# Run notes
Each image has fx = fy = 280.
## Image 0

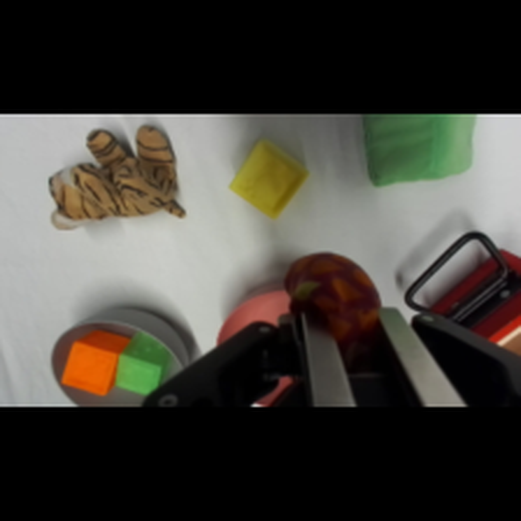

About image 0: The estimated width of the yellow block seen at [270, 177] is 52 millimeters.
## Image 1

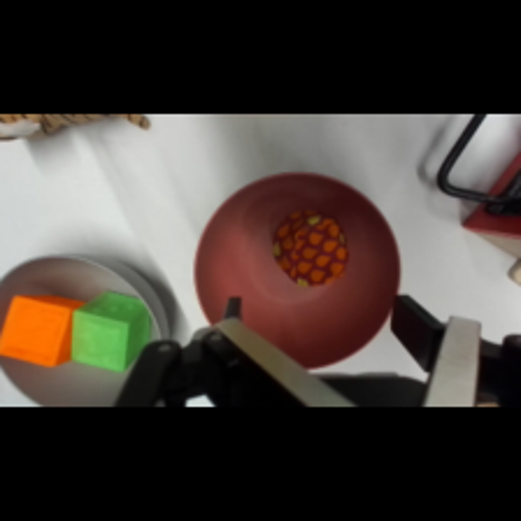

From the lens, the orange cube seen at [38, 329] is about 264 millimeters away.
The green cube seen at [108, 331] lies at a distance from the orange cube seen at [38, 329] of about 61 millimeters.
